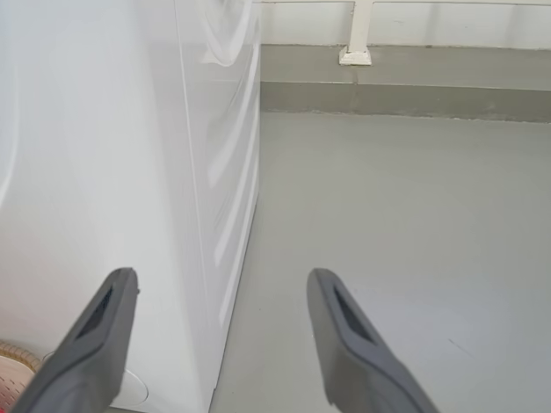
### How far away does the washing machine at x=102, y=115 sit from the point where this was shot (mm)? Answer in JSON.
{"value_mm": 220}

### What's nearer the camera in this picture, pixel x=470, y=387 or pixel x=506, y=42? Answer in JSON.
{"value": "pixel x=470, y=387"}

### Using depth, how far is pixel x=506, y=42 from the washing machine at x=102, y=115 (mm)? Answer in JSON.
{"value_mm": 1206}

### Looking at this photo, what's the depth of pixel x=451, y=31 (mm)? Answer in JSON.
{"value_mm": 1169}

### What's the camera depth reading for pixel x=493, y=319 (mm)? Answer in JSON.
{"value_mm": 600}

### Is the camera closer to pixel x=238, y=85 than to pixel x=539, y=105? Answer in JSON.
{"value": true}

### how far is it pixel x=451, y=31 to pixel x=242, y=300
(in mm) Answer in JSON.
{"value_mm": 930}

